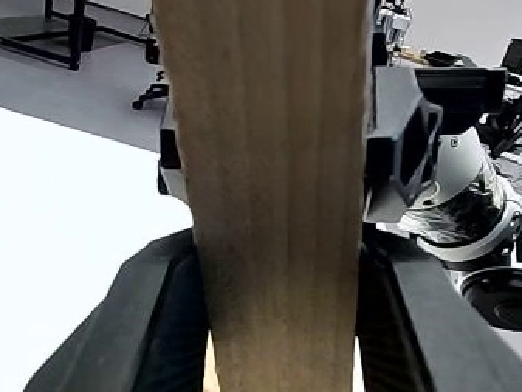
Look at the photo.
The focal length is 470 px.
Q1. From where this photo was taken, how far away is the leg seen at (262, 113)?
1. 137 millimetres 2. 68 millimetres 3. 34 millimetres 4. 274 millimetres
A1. 2

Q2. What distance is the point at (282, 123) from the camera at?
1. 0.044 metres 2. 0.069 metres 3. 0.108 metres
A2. 2

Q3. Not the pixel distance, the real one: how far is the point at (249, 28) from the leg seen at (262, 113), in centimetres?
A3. 1.2 centimetres.

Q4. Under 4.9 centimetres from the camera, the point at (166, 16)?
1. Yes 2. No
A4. 2

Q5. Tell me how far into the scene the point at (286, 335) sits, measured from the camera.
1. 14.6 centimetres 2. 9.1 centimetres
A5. 2

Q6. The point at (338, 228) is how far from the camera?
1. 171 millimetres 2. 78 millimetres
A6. 2

